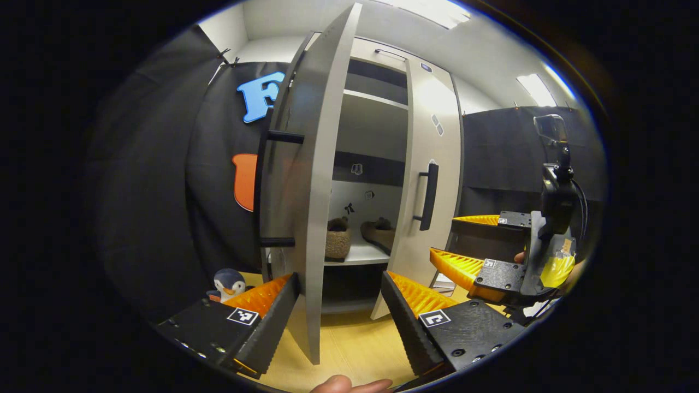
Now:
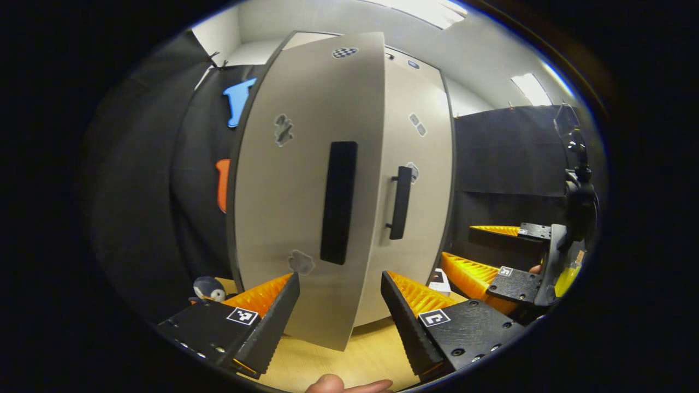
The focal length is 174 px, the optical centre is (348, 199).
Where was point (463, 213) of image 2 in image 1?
[468, 207]
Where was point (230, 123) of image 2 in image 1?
[246, 119]
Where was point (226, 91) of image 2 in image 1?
[240, 88]
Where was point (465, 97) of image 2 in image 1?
[473, 96]
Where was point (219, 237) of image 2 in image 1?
[235, 230]
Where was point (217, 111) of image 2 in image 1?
[232, 106]
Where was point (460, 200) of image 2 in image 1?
[466, 195]
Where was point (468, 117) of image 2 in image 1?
[474, 115]
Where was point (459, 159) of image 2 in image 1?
[466, 155]
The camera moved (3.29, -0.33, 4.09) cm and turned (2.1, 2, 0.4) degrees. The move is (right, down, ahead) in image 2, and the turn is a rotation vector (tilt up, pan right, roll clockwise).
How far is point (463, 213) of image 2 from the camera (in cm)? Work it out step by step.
Match in image 1: (468, 207)
Lens distortion: too large to triangulate
Depth by eye ≈ 104.9 cm
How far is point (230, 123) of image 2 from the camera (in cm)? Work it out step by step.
Match in image 1: (246, 119)
Lens distortion: too large to triangulate
Depth by eye ≈ 58.2 cm
